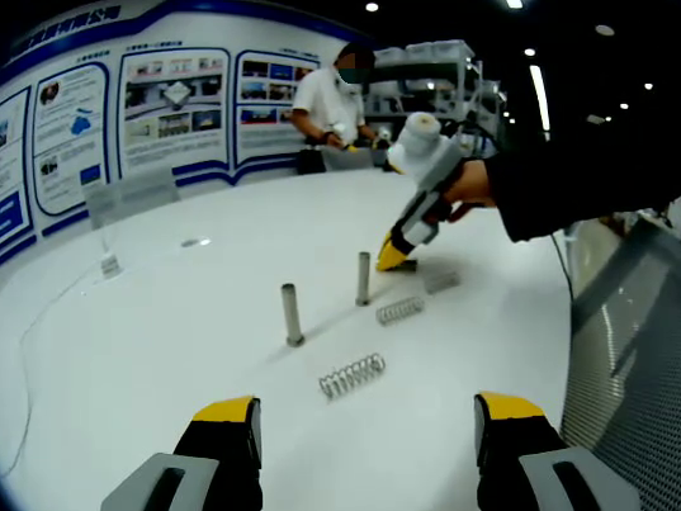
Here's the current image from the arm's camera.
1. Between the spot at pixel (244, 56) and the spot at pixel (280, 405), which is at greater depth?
spot at pixel (244, 56)
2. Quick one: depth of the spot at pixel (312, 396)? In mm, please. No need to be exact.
180
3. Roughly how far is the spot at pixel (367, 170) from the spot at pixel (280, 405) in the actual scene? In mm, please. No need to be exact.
1481
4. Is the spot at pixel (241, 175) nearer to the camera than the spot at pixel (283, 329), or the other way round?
spot at pixel (283, 329)
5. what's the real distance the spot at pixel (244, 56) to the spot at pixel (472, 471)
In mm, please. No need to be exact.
2697
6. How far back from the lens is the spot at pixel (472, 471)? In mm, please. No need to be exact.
112
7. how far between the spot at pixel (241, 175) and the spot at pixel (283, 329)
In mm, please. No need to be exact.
2313
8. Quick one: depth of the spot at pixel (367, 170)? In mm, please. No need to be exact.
1509
